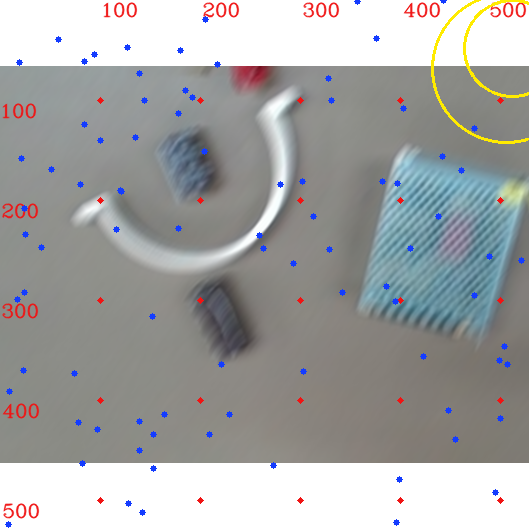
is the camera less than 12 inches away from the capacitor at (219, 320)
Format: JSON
{"answer": false}
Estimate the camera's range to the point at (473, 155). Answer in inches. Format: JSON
{"answer_in": 22.3}
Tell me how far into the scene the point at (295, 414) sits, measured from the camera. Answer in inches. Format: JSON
{"answer_in": 24.9}
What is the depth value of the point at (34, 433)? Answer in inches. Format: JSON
{"answer_in": 26.6}
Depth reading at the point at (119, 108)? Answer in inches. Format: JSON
{"answer_in": 24.0}
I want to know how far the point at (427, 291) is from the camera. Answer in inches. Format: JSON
{"answer_in": 22.1}
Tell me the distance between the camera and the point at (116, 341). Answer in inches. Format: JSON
{"answer_in": 25.5}
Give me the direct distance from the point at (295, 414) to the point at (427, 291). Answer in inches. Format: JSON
{"answer_in": 6.4}
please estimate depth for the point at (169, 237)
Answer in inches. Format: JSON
{"answer_in": 24.5}
